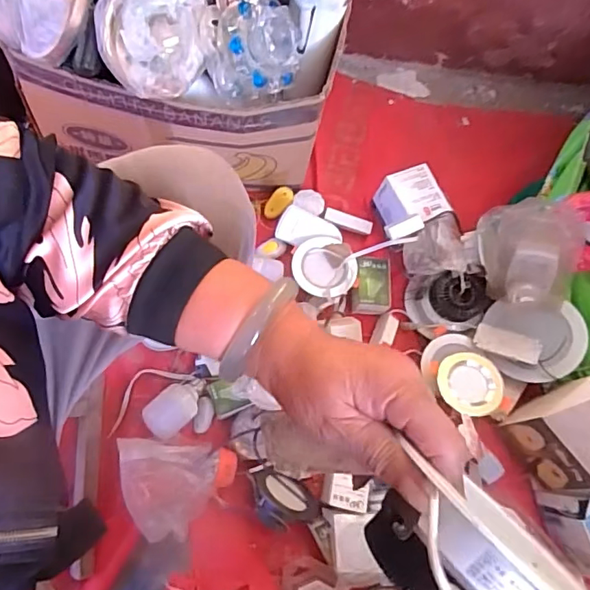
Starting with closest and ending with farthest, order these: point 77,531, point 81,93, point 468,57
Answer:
point 77,531, point 81,93, point 468,57

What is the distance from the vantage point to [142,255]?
0.299 meters

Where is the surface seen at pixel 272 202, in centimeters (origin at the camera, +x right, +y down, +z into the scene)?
(-4.6, -15.9, 87.6)

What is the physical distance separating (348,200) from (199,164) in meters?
0.564

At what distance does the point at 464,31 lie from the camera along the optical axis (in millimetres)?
931

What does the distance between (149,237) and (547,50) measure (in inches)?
36.60

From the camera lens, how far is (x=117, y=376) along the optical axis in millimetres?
784

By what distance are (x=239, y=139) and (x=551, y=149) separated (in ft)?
2.051

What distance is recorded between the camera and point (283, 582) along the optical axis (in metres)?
0.739

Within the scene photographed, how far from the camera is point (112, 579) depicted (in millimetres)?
716

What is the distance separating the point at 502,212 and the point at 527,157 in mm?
274

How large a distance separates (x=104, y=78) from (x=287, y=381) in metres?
0.520

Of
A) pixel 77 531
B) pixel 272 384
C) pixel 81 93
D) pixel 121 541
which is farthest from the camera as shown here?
pixel 121 541

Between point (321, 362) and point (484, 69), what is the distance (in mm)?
933

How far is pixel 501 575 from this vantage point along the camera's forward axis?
0.780ft

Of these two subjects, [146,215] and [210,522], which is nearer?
[146,215]

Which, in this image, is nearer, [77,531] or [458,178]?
[77,531]

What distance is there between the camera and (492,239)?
0.789 metres

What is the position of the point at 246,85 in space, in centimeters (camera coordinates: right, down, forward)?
(-6.6, -26.5, 63.5)

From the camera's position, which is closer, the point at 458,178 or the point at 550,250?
the point at 550,250

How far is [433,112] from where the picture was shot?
100.9 cm

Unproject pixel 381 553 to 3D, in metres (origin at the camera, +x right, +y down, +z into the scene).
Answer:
(0.041, 0.131, 0.273)

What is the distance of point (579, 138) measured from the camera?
85.1 centimetres
